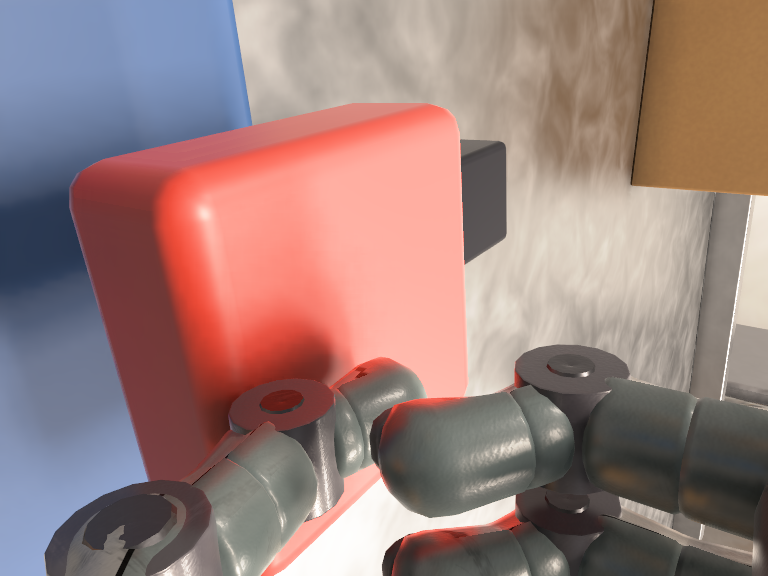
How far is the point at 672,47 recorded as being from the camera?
639 mm

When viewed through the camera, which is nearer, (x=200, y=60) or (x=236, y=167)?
(x=236, y=167)

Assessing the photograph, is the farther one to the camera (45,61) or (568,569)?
(45,61)

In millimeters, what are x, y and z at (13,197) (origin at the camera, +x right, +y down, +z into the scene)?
(-96, -23, 161)

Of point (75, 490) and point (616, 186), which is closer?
point (75, 490)

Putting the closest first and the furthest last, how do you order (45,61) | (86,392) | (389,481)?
(389,481) < (45,61) < (86,392)

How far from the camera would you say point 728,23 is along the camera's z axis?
23.86 inches

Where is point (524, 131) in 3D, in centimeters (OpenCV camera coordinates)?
(10.4, -11.6, 45.9)

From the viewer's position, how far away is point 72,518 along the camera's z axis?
0.080 meters

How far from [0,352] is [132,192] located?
0.092m

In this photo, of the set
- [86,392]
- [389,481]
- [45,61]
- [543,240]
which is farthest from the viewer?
[543,240]

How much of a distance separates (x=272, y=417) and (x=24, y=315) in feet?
0.341

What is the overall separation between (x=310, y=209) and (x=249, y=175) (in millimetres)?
15

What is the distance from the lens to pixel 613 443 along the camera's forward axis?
0.080m

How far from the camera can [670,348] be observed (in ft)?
3.409

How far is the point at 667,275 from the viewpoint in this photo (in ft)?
3.032

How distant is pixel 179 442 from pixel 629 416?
85mm

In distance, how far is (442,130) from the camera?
0.493ft

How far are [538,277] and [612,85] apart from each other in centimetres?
21.3

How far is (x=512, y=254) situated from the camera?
0.479 metres

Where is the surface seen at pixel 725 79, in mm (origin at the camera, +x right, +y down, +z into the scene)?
(340, -207, 616)

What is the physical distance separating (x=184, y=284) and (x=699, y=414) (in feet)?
0.256

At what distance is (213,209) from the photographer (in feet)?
0.330
